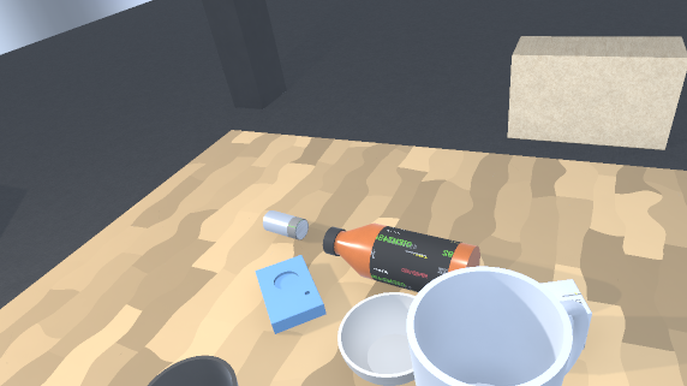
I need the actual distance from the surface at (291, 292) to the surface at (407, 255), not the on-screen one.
0.126 m
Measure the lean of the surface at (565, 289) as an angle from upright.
90 deg
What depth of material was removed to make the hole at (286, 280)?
0.003 m
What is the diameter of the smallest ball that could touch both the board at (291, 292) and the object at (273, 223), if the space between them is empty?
0.038 m
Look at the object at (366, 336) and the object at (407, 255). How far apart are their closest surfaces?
0.021 m
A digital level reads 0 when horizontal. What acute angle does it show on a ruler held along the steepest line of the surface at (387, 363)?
0 deg
